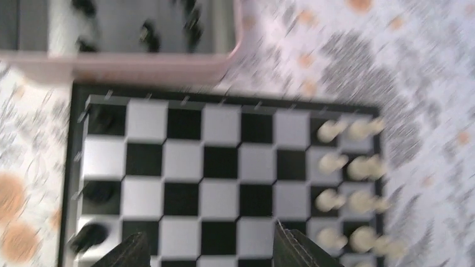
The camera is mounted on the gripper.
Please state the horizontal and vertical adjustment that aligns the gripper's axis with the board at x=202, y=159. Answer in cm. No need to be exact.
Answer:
Left by 1 cm and down by 3 cm.
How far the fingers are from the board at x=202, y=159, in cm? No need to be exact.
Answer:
14 cm.
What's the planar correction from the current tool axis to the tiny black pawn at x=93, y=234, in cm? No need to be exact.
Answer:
Left by 10 cm and down by 7 cm.
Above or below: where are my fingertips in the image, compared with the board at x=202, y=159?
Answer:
Below.
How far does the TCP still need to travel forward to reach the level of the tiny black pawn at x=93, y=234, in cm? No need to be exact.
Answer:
8 cm.
